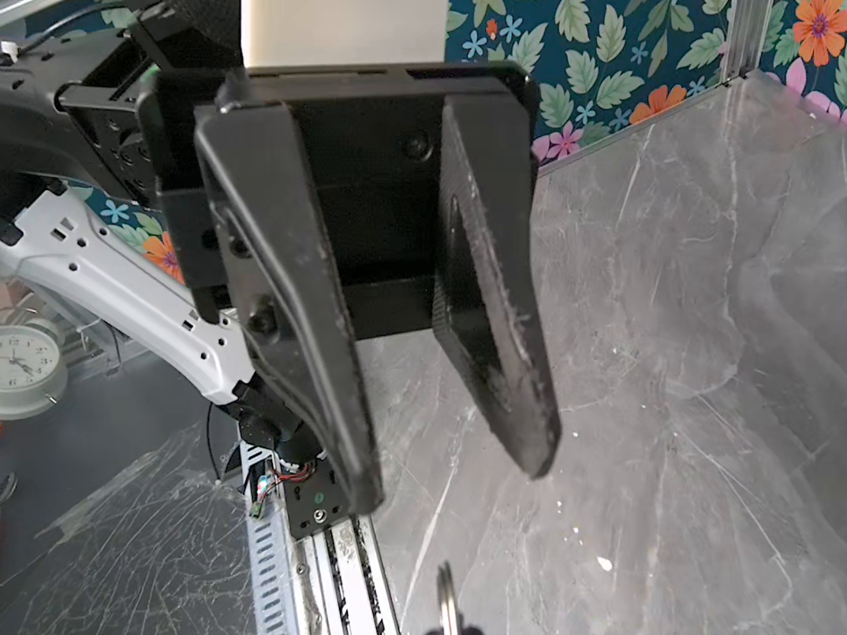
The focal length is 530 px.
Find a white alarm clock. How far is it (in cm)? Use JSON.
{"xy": [13, 373], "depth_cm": 67.5}
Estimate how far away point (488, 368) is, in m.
0.118
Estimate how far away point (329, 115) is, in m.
0.119
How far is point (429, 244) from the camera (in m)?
0.151
